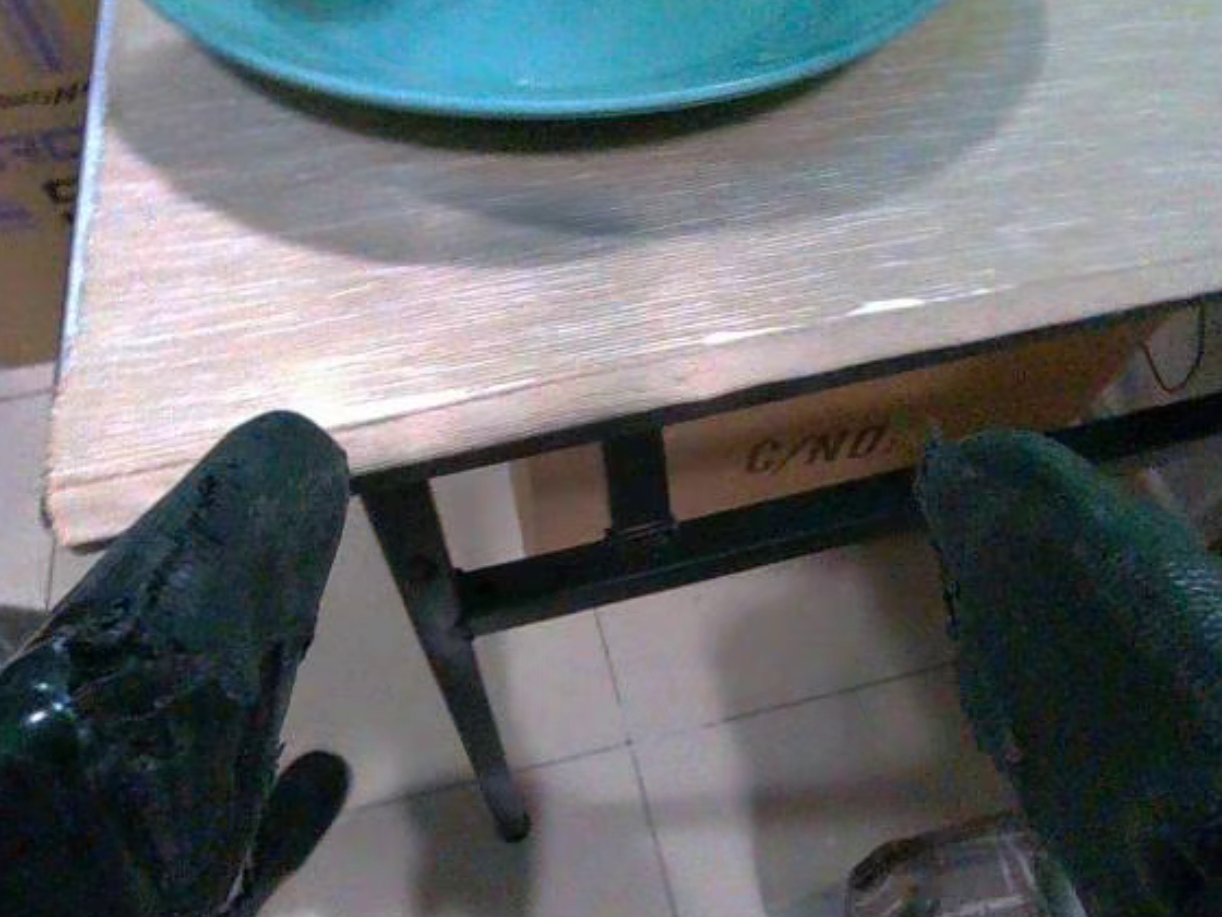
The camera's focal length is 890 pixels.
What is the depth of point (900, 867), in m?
0.428
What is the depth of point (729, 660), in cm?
81.2
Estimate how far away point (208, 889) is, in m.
0.068
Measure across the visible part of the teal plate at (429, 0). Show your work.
Actual span ~ 18.4 cm
Opposite edges: (149, 0), (941, 0)
Span in pixels = 941 - 149 = 792 px
